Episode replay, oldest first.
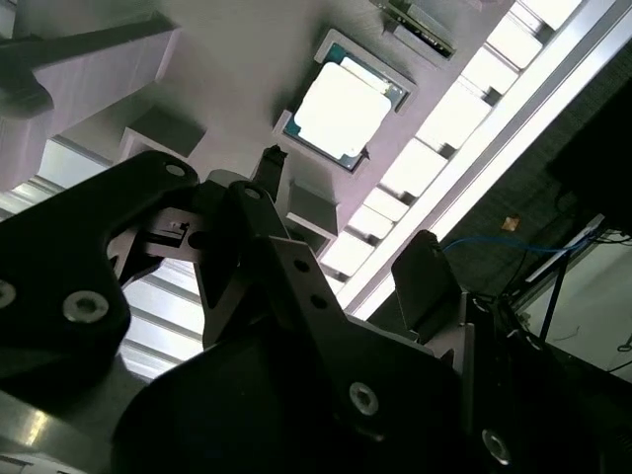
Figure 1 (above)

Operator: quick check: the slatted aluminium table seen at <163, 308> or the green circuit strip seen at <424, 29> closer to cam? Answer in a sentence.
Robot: The green circuit strip is the nearer one.
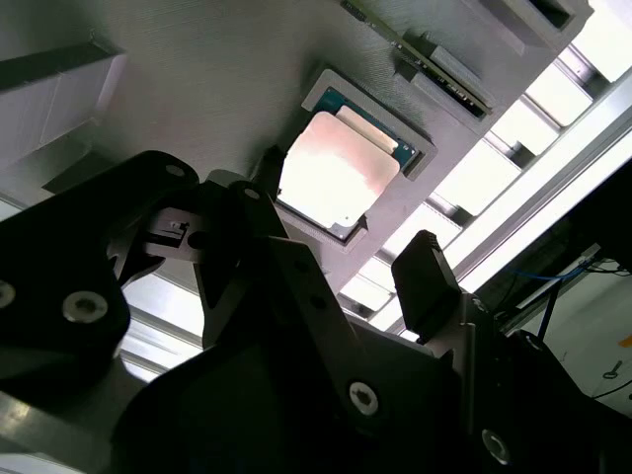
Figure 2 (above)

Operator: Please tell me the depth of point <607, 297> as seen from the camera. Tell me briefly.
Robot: About 110.3 cm from the camera.
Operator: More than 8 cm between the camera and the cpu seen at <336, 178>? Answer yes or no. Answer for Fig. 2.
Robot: Yes.
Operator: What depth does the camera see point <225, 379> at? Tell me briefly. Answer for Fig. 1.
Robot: Roughly 6.5 cm.
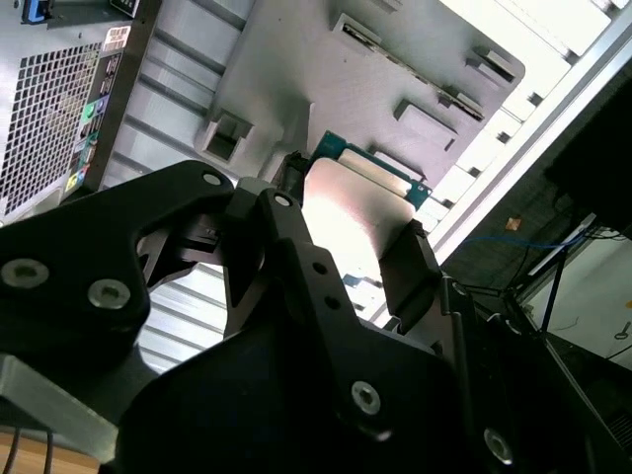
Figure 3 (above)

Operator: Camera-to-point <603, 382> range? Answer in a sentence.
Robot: It's 162.3 cm away.
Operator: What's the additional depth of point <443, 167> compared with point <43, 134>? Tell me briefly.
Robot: Around 11.4 cm, I think.
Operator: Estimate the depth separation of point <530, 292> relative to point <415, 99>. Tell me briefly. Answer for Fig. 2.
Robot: 85.4 cm.
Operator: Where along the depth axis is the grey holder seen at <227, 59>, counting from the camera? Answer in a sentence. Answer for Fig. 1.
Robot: That's 21.1 cm.
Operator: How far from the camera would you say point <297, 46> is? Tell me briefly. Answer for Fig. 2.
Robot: 15.0 cm or so.
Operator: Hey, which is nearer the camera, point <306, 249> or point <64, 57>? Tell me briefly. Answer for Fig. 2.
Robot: point <306, 249>
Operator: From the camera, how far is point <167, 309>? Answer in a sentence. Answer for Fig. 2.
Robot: I'd say 23.3 cm.
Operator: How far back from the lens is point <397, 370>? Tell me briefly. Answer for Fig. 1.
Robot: Estimated at 7.8 cm.
